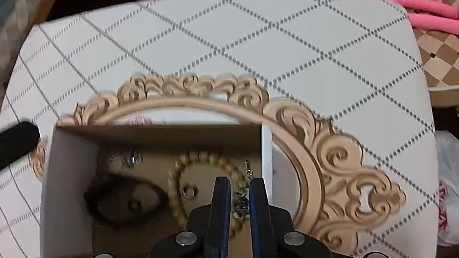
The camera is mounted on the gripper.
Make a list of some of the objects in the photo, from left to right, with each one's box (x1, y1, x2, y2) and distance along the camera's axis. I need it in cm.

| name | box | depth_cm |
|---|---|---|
| black bracelet | [84, 173, 168, 228] | 21.1 |
| silver earring | [232, 160, 253, 219] | 21.7 |

